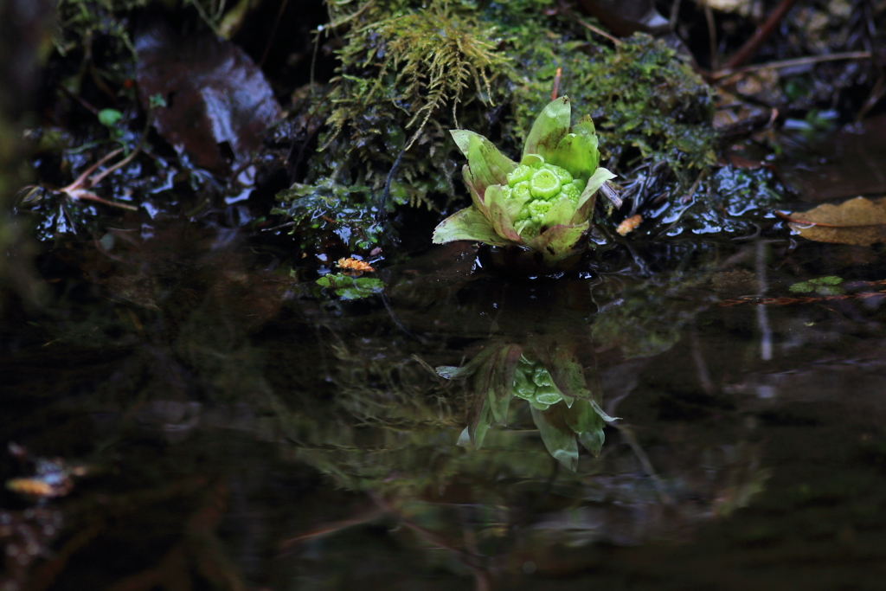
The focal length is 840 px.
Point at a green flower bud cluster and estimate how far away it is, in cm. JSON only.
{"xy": [541, 195], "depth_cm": 32.4}
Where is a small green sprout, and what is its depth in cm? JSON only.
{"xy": [530, 187], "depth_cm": 32.6}
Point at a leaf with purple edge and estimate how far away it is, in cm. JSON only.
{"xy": [467, 228], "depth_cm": 32.4}
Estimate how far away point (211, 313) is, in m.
0.315
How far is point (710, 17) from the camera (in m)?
0.480
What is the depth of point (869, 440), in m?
0.247
